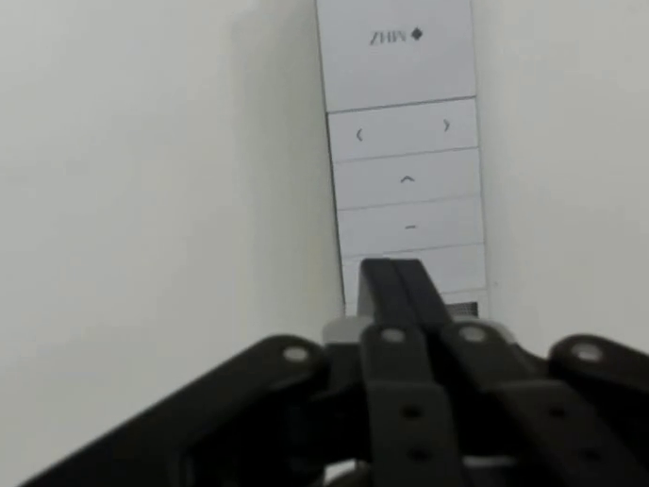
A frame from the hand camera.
Depth reading at point [148, 279]?
8.4 in
Less than 3.3 in from the camera: is that where point [514, 17] is? Reply YES or NO.
NO
Guess how far point [268, 272] is from the lens.
8.5 in
what's the real distance point [514, 17] to point [268, 272]
4.1 in
